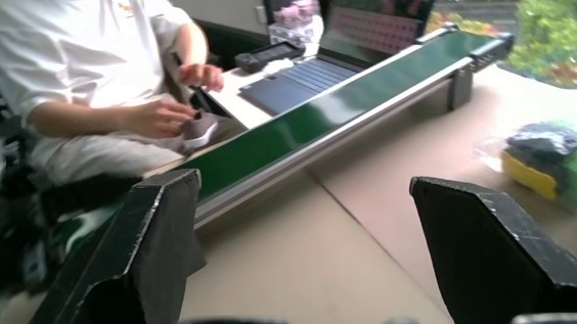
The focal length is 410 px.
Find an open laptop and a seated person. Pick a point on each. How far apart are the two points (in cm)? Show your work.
Open laptop: pixel (366, 25), depth ~ 93.9 cm
Seated person: pixel (88, 65), depth ~ 91.5 cm
Gap across the image ~ 64.6 cm
Depth gap = 93.9 - 91.5 = 2.4 cm
Total distance = sqrt(gap across the image**2 + depth gap**2) = sqrt(64.6**2 + 2.4**2) = 64.6 cm
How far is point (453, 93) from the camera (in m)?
0.555
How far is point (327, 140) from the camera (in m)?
0.466
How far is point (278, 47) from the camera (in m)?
1.005
